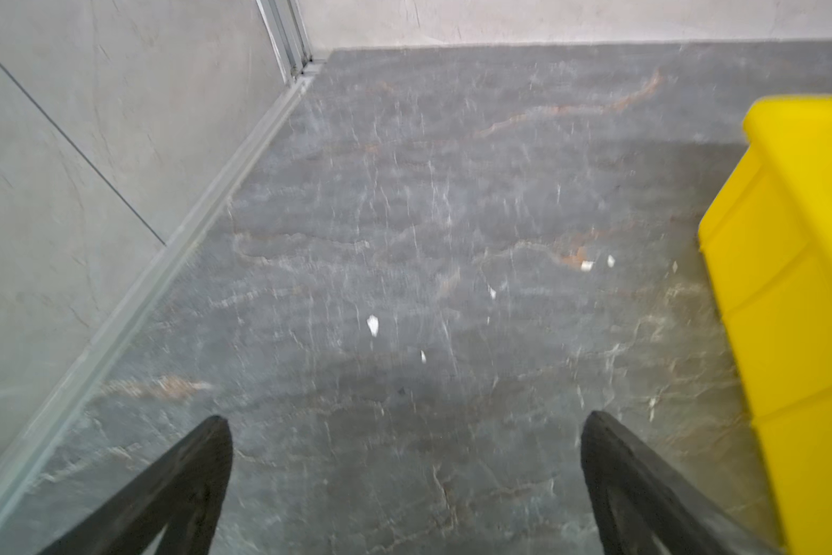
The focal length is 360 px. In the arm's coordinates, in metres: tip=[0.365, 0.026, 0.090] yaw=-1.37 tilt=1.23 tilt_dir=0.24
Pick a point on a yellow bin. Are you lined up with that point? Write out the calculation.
Yellow bin: pixel (810, 220)
Spot straight below the gripper: (427, 510)
Error right in the image ≈ 0.149 m
Error up in the image ≈ 0.066 m
Image right, in the arm's axes = (cos(yaw), sin(yaw)) = (cos(-1.37), sin(-1.37)) = (0.199, -0.980)
Image up, in the arm's axes = (-sin(yaw), cos(yaw)) = (0.980, 0.199)
Move = error right × image right + error up × image up = 0.149 × (0.199, -0.980) + 0.066 × (0.980, 0.199) = (0.094, -0.133) m
Target = tip + move = (0.365, 0.026) + (0.094, -0.133) = (0.459, -0.107) m
Length of the move = √(0.094² + (-0.133)²) = 0.163 m
Lined up (within 0.02 m)? 0.163 ≥ 0.02, so no
